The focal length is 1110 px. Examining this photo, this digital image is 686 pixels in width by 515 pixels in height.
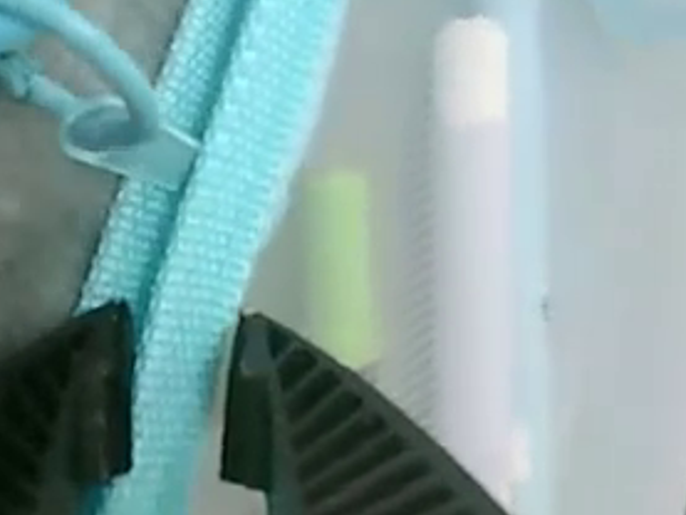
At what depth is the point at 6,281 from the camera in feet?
0.382

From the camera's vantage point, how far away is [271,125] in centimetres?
13.0

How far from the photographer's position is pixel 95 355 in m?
0.115

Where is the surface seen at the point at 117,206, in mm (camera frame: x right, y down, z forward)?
(-25, -6, 123)

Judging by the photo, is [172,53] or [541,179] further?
[541,179]

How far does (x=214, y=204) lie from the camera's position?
126mm

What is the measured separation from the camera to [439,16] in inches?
6.70

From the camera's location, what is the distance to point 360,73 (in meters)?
0.156

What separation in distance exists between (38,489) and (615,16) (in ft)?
0.502

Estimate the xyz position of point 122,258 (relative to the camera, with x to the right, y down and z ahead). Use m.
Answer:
(-0.025, 0.000, 0.123)

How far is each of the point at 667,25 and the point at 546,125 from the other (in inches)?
1.82

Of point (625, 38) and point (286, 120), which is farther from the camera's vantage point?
point (625, 38)

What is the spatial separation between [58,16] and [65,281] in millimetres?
30

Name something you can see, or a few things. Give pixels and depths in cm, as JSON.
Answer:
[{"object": "pouch", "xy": [617, 194], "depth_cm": 21.9}]

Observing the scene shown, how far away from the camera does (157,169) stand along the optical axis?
0.124 metres

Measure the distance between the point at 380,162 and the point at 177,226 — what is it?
0.046m

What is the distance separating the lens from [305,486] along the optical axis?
10.5 centimetres
